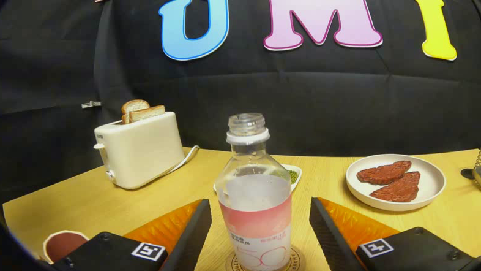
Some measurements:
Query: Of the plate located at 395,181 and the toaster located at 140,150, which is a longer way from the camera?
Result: The toaster
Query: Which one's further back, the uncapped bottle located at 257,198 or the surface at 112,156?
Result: The surface at 112,156
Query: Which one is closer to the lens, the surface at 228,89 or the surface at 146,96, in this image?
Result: The surface at 228,89
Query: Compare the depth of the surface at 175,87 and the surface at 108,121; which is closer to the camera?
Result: The surface at 175,87
